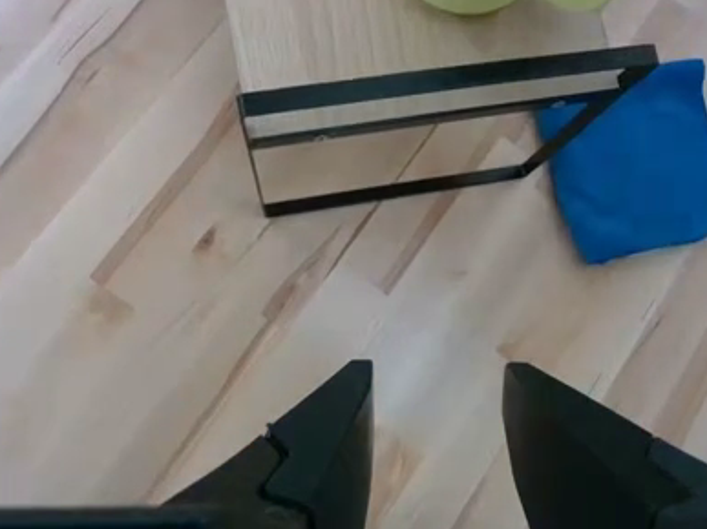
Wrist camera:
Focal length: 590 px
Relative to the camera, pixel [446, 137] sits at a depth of 46 centimetres.
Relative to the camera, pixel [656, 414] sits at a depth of 44 centimetres.
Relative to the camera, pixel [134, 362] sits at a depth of 41 centimetres.
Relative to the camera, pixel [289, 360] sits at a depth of 42 centimetres.
